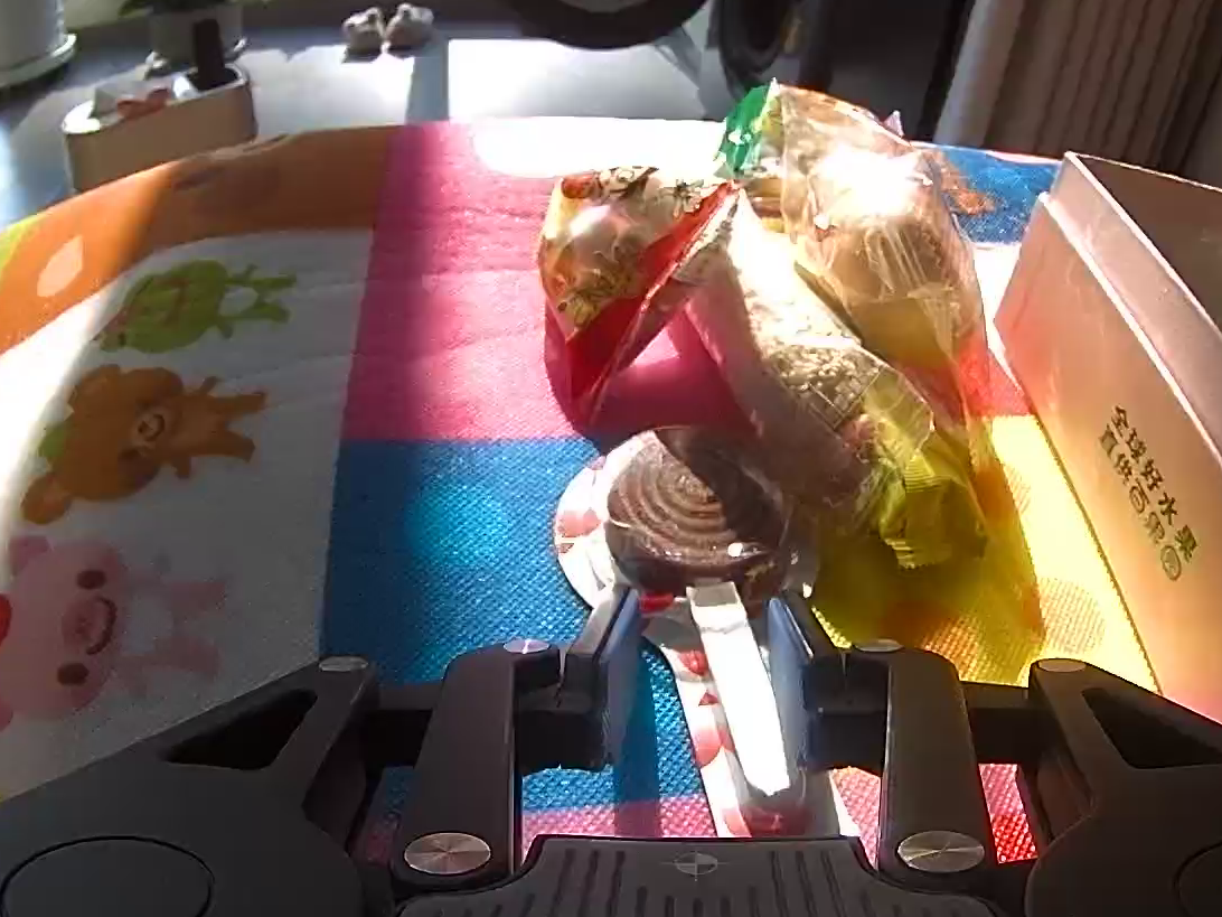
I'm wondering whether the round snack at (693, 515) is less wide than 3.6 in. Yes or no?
Yes
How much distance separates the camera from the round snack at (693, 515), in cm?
Its depth is about 17.6 cm.
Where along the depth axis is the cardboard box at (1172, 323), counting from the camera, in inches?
I'd say 7.1 in.
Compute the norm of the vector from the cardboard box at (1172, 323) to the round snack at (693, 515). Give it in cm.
That's roughly 12.5 cm.
